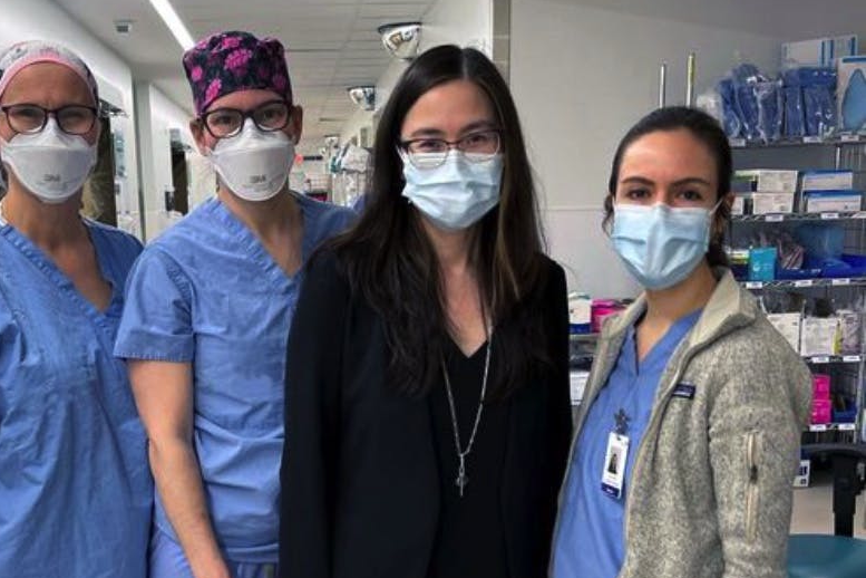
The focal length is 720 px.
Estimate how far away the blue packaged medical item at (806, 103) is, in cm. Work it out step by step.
Edges: (809, 66), (809, 138)
Physical size: about 33.8 cm
Size in pixels = 138 - 66 = 72 px
Distance from the camera = focal length * physical size / size in pixels = 720 * 33.8 / 72 = 338.0 cm
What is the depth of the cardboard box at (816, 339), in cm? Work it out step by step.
Edges: (818, 317), (818, 356)
Physical size: about 19.2 cm
Size in pixels = 356 - 317 = 39 px
Distance from the camera = focal length * physical size / size in pixels = 720 * 19.2 / 39 = 354.5 cm
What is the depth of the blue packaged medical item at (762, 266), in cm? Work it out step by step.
Edges: (762, 246), (762, 282)
Physical size: about 16.7 cm
Size in pixels = 282 - 246 = 36 px
Distance from the camera = focal length * physical size / size in pixels = 720 * 16.7 / 36 = 334.0 cm
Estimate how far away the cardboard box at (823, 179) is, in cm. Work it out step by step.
Edges: (800, 181), (853, 180)
Physical size: about 25.2 cm
Size in pixels = sqrt((853 - 800)^2 + (181 - 180)^2) = 53 px
Distance from the camera = focal length * physical size / size in pixels = 720 * 25.2 / 53 = 342.3 cm
